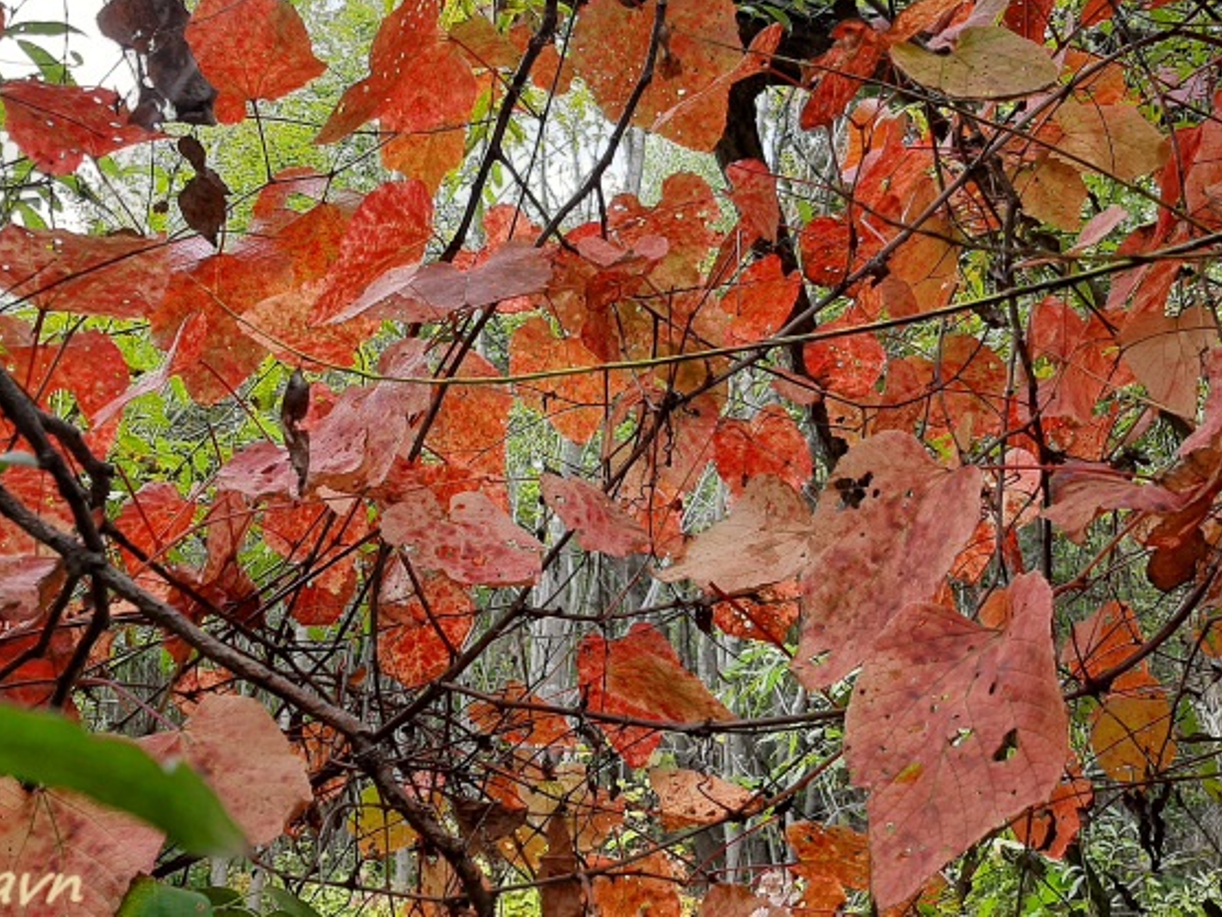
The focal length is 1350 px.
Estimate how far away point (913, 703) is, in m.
0.332
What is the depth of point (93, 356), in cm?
51.4
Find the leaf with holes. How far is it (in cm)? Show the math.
Position in the image: (955, 733)
Endpoints: (880, 904), (1025, 575)
Apparent size = √((1025 − 880)² + (904 − 575)²) = 360 px
Real size ≈ 8.6 cm
Depth = focal length × real size / apparent size = 1350 × 8.6 / 360 = 32.2 cm
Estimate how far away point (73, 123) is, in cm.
49.6
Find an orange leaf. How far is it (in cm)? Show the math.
Position in the image: (878, 549)
Endpoints: (804, 683), (929, 457)
Apparent size = √((929 − 804)² + (683 − 457)²) = 258 px
Real size ≈ 7.2 cm
Depth = focal length × real size / apparent size = 1350 × 7.2 / 258 = 37.7 cm
